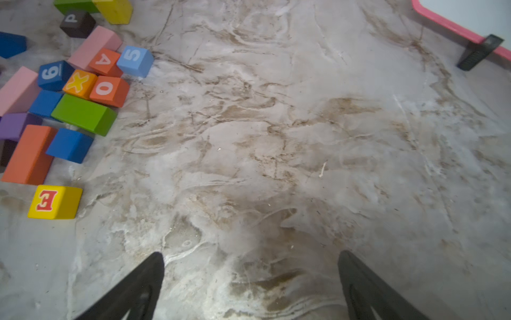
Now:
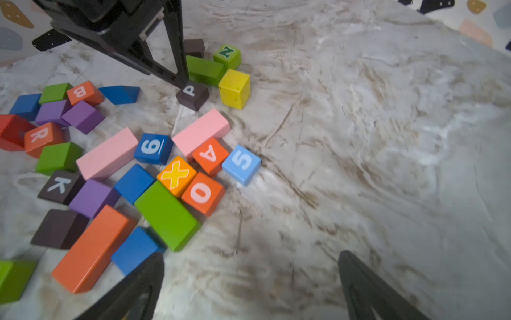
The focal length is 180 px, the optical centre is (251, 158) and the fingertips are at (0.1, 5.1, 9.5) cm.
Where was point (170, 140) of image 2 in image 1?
[66, 62]
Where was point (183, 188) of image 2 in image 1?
[88, 90]
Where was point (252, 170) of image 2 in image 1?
[143, 59]
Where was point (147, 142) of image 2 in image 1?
[45, 70]
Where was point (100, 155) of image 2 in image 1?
[5, 94]
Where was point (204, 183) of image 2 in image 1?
[105, 81]
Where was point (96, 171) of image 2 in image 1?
[6, 106]
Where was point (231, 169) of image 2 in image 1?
[125, 64]
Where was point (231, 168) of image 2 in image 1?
[125, 63]
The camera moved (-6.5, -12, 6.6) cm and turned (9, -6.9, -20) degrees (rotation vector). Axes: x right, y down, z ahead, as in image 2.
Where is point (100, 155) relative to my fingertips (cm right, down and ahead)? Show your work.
Same point in image 1: (5, 94)
Lens distortion: small
Without the rotation = (5, 94) rotated by (-9, 6.9, 20) degrees = (95, 69)
Disparity in y = 69 − 155 = -86 px
Pixels from centre = 69 − 158 = -89 px
Depth = (focal length × move down − pixels from centre × move ahead) / disparity = (180 × (-12) − (-89) × 6.6) / (-86) = (-2160 − (-587.4)) / (-86) = -1572.6 / (-86) = 18.3 cm
Right of the camera = (x − centre x) × depth / focal length = (100 − 251) × 18.3 / 180 = -15.4 cm
Down from the camera = (y − centre y) × depth / focal length = (155 − 158) × 18.3 / 180 = -0.3 cm
Offset = (right, down, depth) − fingertips = (-15.4, -0.3, 18.3) − (0.1, 5.1, 9.5) = (-15.5, -5.4, 8.8) cm
Would the fingertips close on that exact spot? no
